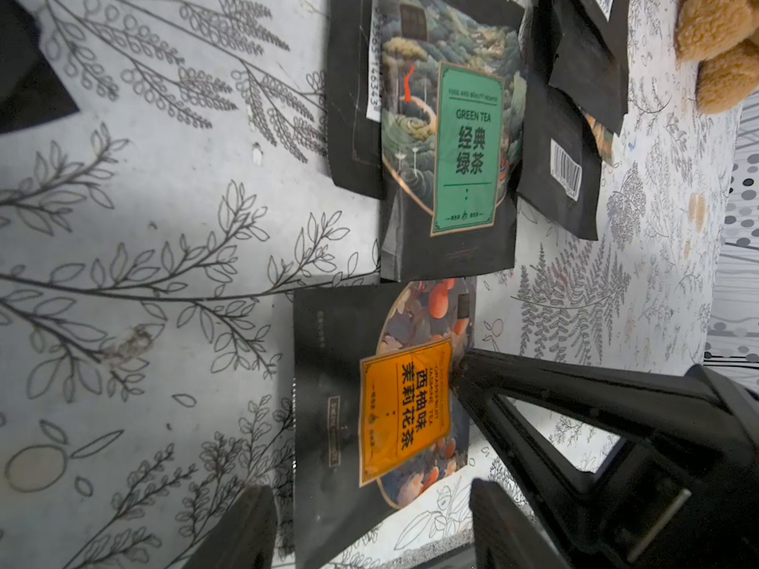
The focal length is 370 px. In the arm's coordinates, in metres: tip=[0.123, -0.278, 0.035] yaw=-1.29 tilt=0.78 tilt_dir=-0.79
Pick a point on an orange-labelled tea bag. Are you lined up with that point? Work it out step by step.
Orange-labelled tea bag: pixel (403, 413)
Going straight down, the gripper lands at: (318, 461)
Gap right in the picture: about 0.035 m
Gap up in the picture: about 0.005 m
Picture right, in the arm's axes = (cos(yaw), sin(yaw)) = (cos(-1.29), sin(-1.29)) = (0.277, -0.961)
Picture up, in the arm's axes = (-sin(yaw), cos(yaw)) = (0.961, 0.277)
Move = gap right * picture right + gap up * picture up = 0.035 * (0.277, -0.961) + 0.005 * (0.961, 0.277) = (0.015, -0.032) m
Goal = tip + move = (0.123, -0.278) + (0.015, -0.032) = (0.138, -0.310) m
Length of the move = sqrt(0.015^2 + (-0.032)^2) = 0.035 m
Lined up (within 0.02 m)? 0.035 >= 0.02, so no
